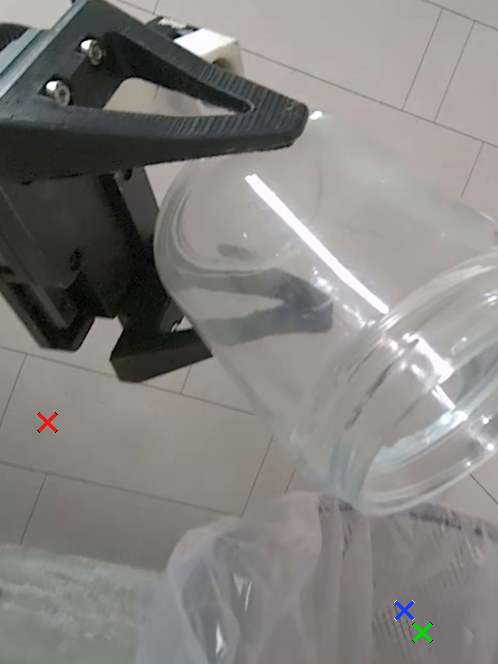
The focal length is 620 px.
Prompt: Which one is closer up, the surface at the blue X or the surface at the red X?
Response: surface at the blue X

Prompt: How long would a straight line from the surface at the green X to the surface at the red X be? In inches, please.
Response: 20.0

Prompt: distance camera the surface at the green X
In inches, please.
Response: 12.4

